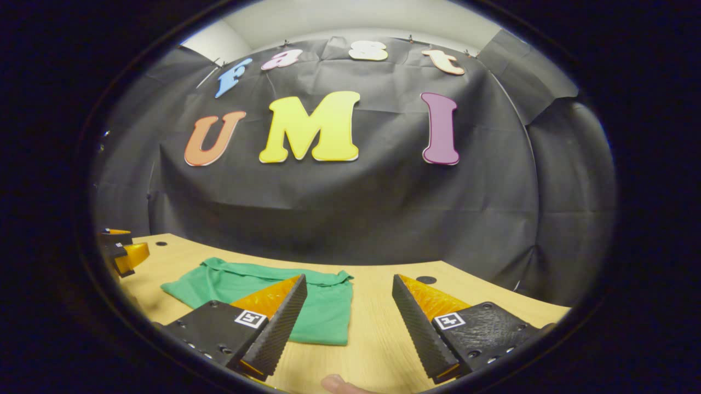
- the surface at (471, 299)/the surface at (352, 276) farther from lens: the surface at (352, 276)
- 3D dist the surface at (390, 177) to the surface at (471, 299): 0.434 metres
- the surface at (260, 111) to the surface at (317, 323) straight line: 0.755 metres
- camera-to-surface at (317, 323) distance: 0.193 metres
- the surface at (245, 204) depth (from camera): 0.497 metres
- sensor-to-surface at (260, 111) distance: 0.528 metres
